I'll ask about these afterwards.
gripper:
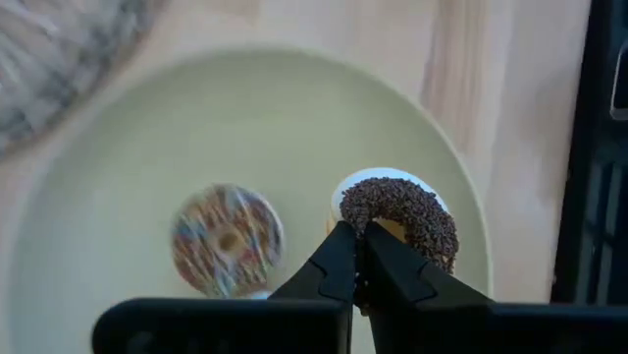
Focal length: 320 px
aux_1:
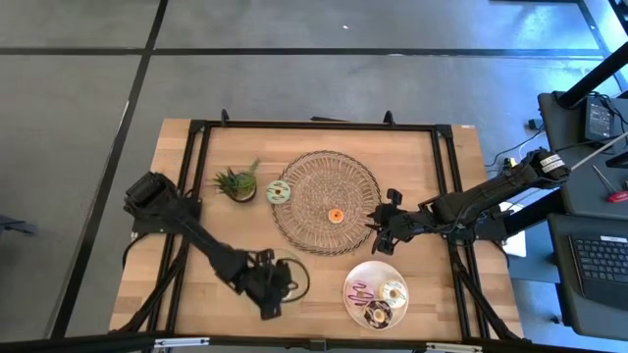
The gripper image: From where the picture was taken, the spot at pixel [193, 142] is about 17.0 centimeters away.
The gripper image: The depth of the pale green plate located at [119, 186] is 16.4 centimeters.
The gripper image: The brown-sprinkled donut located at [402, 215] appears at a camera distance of 10.7 centimeters.
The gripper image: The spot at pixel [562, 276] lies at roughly 20.0 centimeters from the camera.
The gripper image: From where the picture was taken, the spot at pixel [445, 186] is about 19.3 centimeters away.
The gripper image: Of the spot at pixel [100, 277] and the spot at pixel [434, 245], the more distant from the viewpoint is the spot at pixel [100, 277].
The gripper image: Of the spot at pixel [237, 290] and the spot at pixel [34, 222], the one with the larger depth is the spot at pixel [34, 222].
